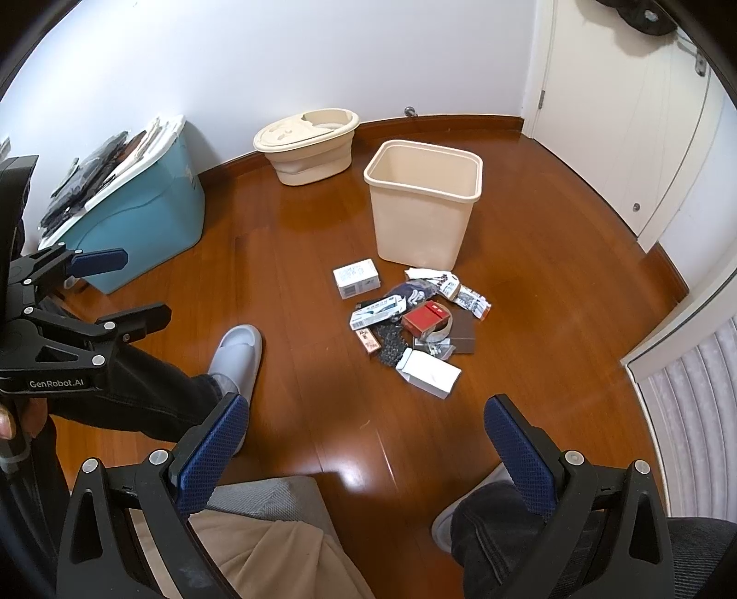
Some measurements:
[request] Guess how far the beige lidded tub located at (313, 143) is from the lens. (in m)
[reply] It's 0.730m away.
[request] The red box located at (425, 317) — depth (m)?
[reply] Looks like 0.529m.
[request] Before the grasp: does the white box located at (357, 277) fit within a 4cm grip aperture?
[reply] no
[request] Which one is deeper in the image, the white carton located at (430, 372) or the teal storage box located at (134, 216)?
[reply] the teal storage box
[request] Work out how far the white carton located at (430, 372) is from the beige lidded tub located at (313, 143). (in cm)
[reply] About 72.1cm, straight-line.
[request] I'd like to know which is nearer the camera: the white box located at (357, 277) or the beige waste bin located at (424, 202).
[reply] Going with the beige waste bin.
